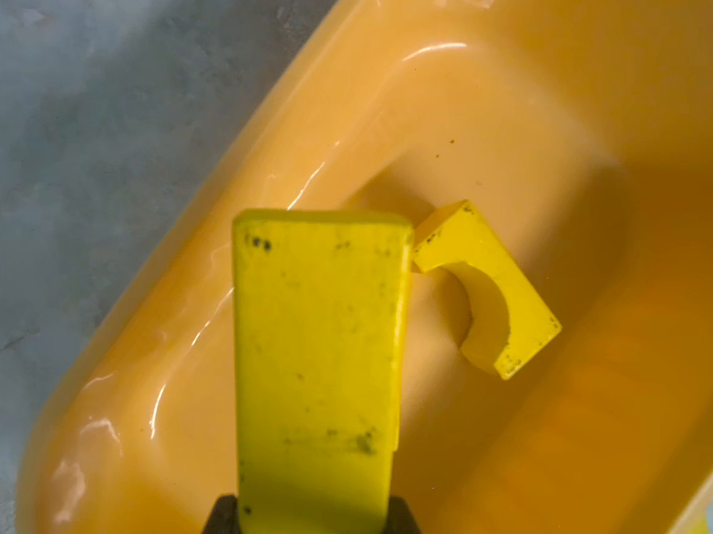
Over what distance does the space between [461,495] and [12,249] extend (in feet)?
0.707

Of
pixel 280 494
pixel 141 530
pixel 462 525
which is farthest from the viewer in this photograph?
pixel 462 525

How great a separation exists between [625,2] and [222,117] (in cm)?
14.6

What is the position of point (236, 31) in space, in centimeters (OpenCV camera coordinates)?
(-5.1, -9.2, 16.8)

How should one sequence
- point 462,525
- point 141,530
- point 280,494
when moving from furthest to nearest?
point 462,525 > point 141,530 > point 280,494

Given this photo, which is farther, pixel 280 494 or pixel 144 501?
pixel 144 501

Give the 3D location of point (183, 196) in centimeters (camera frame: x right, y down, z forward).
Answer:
(-7.3, -2.8, 16.4)

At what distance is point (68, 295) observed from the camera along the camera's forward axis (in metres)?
0.156

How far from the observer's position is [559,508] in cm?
15.9

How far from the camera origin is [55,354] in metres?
0.155

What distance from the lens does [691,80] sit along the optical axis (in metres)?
0.152

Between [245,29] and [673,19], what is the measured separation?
0.149 m

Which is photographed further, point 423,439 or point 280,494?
point 423,439

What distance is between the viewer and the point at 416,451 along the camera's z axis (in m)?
0.181

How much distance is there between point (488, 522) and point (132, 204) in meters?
0.192

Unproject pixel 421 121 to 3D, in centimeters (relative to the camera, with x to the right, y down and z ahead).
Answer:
(2.6, -5.7, 17.7)

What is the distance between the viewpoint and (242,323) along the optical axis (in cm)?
6.4

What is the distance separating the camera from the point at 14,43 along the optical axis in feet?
0.500

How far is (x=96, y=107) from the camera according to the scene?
0.158 metres

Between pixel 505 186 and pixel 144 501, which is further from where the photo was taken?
pixel 505 186

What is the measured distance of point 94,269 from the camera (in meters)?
0.158

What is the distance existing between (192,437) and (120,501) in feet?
0.109

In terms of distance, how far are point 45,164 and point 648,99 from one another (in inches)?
9.21
